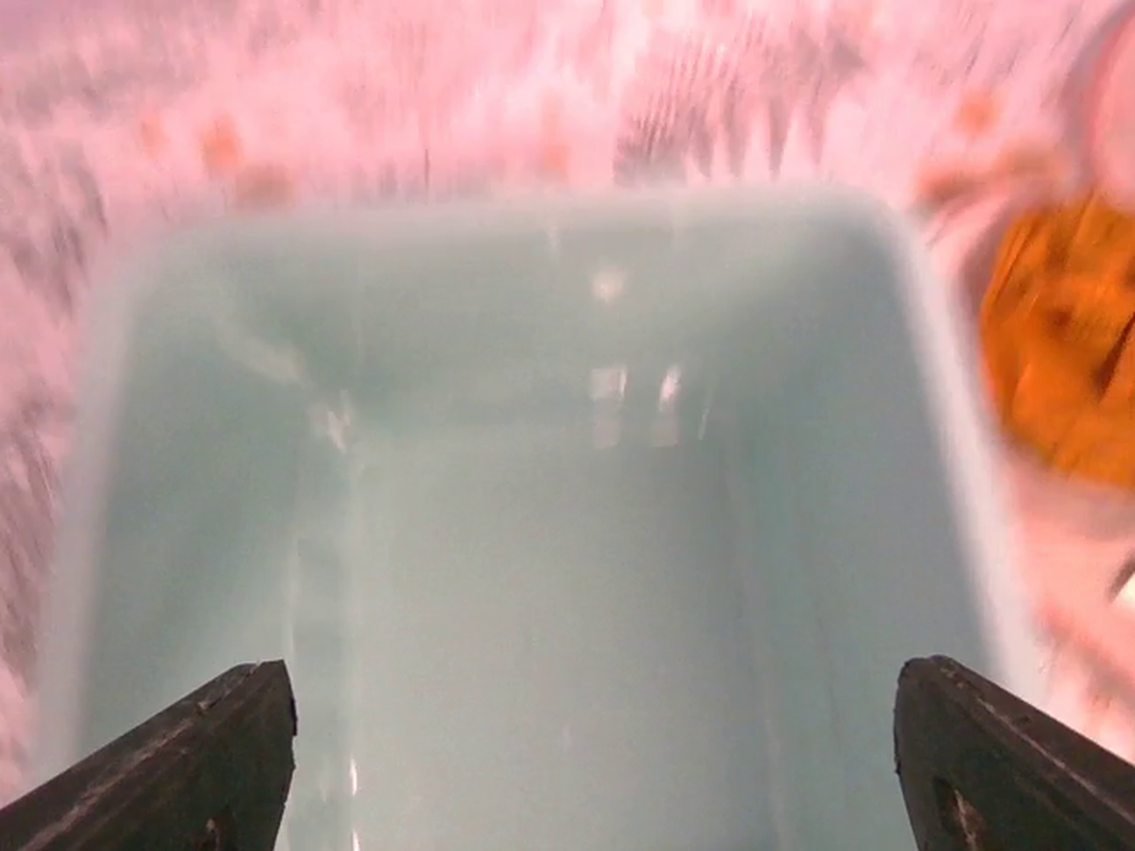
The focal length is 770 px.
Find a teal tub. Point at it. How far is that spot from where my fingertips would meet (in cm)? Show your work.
Where the fingertips would meet: pixel (592, 700), depth ≈ 9.5 cm
Teal tub: pixel (532, 233), depth ≈ 20.8 cm
Ahead = object depth − fingertip depth = 20.8 − 9.5 = 11.3 cm
Right of the fingertips ≈ -1.4 cm
Down from the fingertips ≈ -8.6 cm
Total distance = √(ahead² + right² + down²) = √(11.3² + (-1.4)² + (-8.6)²) = 14.3 cm
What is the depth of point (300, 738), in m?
0.295
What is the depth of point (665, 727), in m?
0.295
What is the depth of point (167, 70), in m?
0.390
